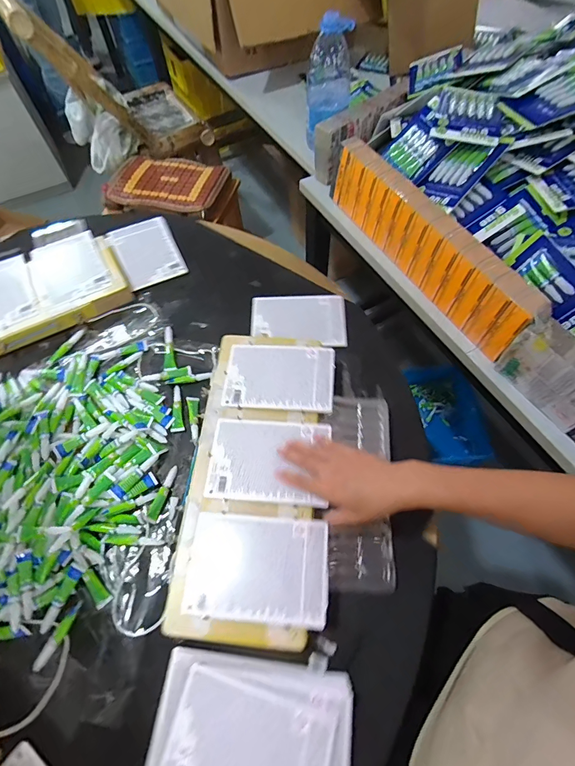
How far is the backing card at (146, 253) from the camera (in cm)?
77.9
